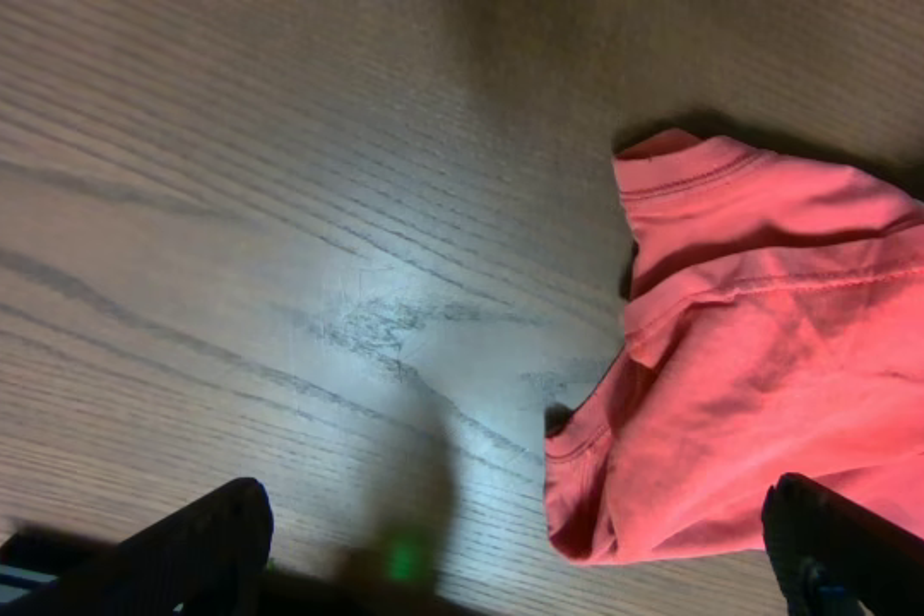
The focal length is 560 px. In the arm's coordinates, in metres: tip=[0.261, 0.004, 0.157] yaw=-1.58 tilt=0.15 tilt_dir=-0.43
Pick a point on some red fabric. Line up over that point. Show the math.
Red fabric: at (841, 356)
Going straight down, the gripper lands at: (495, 265)
Gap right in the image ≈ 0.151 m
Gap up in the image ≈ -0.035 m
Image right, in the arm's axes = (cos(yaw), sin(yaw)) = (cos(-1.58), sin(-1.58)) = (-0.009, -1.000)
Image up, in the arm's axes = (-sin(yaw), cos(yaw)) = (1.000, -0.009)
Move = gap right × image right + gap up × image up = 0.151 × (-0.009, -1.000) + (-0.035) × (1.000, -0.009) = (-0.036, -0.151) m
Target = tip + move = (0.261, 0.004) + (-0.036, -0.151) = (0.225, -0.147) m
Distance to move = √((-0.036)² + (-0.151)²) = 0.155 m
Lined up to begin with (within 0.02 m)? 0.155 ≥ 0.02, so no
